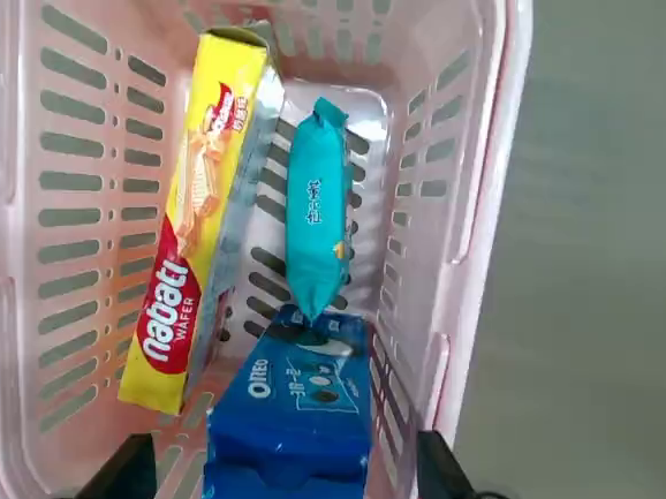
### Does the yellow packet at column 190, row 284 lie on the left-hand or right-hand side of the gripper?
Left.

### Relative to the fingertips, is the blue pouch or the slim teal packet at column 320, row 225 nearer?
The blue pouch.

### Aligning with the pink basket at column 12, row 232. Lateral correction? Vertical correction? Roughly is fine.
Left: 115 mm, up: 70 mm.

### What's the z-distance of the pink basket from the camera? Roughly is fine.
182 mm.

### How far forward must the end effector still travel before its fingertips draw even with the yellow packet at column 190, row 284? Roughly is fine.
76 mm.

### For pointing straight at the yellow packet at column 190, row 284, is the needed shift up or down in the camera frame?
Up.

